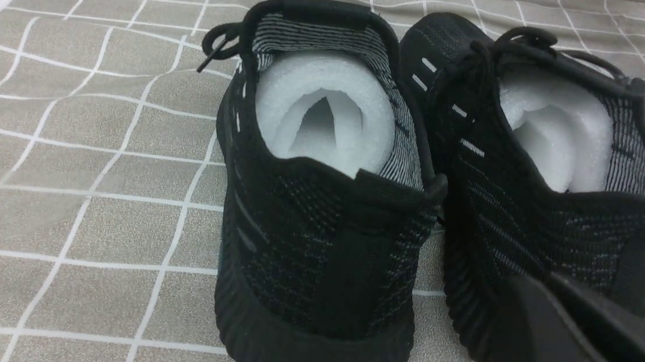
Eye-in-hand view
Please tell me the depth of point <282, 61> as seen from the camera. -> Approx. 0.226 metres
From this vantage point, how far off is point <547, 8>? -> Approx. 0.487 metres
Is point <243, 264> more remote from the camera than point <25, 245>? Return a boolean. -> False
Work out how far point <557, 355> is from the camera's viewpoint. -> Approx. 0.086 metres
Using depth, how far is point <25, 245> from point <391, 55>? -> Approx. 0.191 metres
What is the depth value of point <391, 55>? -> Approx. 0.221 metres
